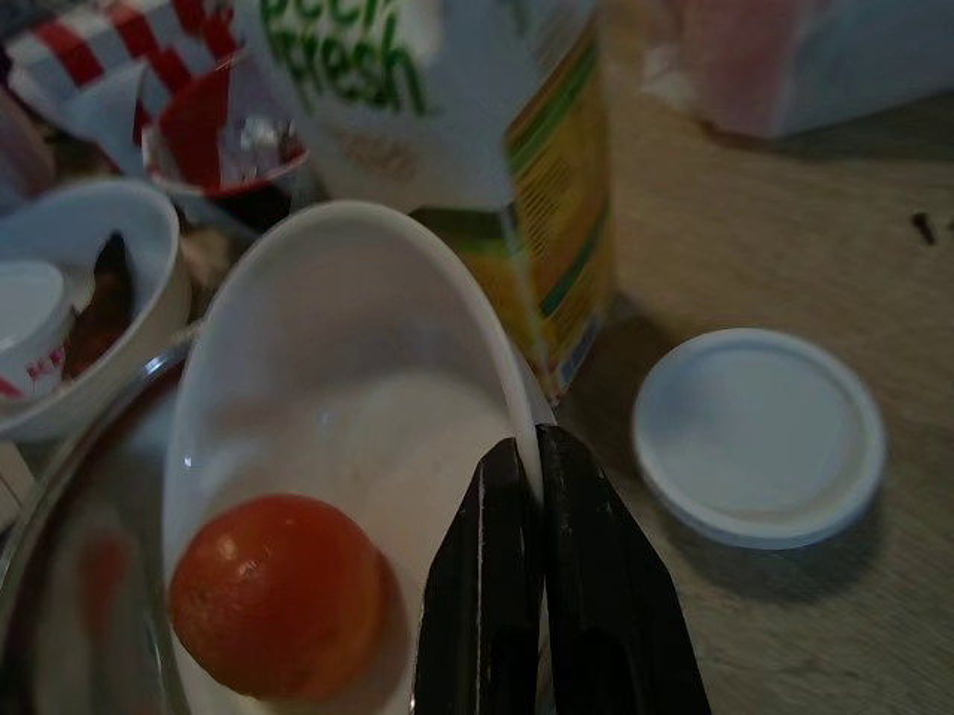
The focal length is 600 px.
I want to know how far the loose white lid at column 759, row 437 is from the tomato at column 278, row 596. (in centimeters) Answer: Best guess: 14 centimeters.
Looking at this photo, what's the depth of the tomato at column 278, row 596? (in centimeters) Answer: About 14 centimeters from the camera.
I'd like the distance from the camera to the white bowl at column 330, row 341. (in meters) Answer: About 0.17 meters from the camera.
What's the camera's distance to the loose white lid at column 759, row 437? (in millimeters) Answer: 185 millimeters.
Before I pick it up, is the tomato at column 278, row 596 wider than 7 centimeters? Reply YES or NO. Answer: NO.
